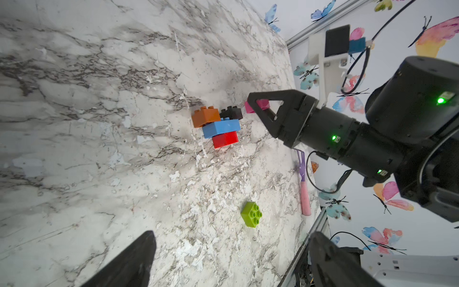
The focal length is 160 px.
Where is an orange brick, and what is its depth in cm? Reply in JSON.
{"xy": [206, 116], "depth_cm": 24.0}
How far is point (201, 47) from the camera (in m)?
0.303
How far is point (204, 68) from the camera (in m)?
0.300
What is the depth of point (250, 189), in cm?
34.2
